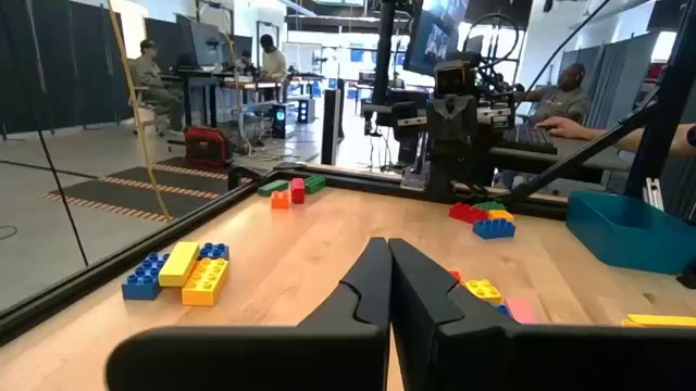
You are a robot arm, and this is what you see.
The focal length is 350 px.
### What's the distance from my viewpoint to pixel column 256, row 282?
~42.0 centimeters.

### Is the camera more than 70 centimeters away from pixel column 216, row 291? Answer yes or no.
No.

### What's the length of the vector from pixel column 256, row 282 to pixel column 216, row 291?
~5.1 centimeters.

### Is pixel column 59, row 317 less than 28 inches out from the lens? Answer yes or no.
Yes.

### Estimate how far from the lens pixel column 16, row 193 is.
~274.9 centimeters.

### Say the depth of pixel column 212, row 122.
~421.8 centimeters.

